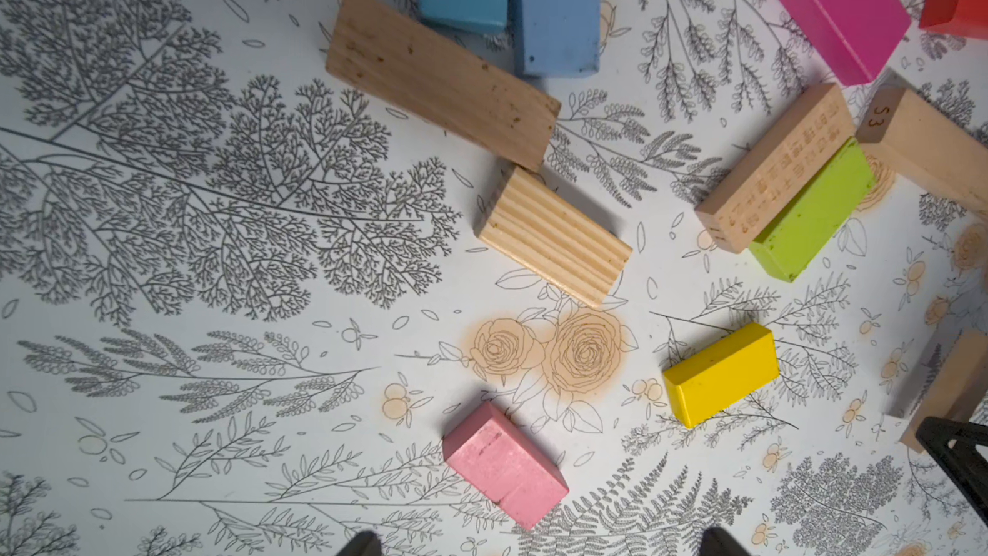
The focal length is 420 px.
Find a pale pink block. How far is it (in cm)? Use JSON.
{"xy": [502, 465], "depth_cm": 19.1}
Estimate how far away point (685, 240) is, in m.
0.20
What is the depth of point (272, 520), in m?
0.18
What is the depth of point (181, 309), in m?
0.15
